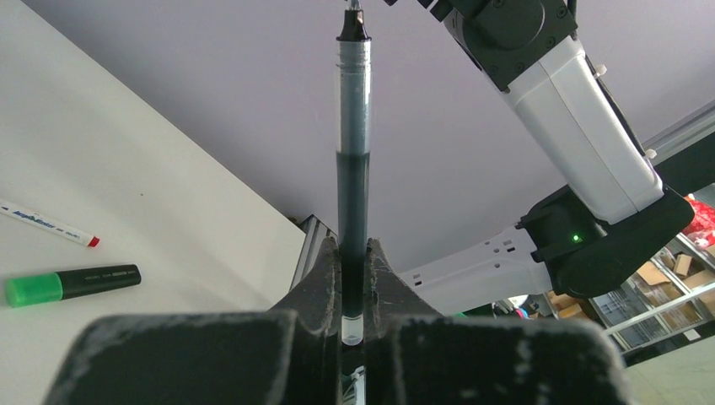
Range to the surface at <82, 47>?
approx. 22.6 inches
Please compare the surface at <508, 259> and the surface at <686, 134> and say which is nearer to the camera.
the surface at <508, 259>
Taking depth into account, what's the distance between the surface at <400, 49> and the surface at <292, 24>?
approx. 6.8 inches
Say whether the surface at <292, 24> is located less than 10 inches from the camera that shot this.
nope
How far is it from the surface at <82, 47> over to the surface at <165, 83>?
approx. 5.1 inches
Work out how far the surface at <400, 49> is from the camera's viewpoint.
approx. 22.6 inches
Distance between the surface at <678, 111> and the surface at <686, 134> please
approx. 1.9 inches
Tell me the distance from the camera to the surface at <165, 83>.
approx. 23.9 inches
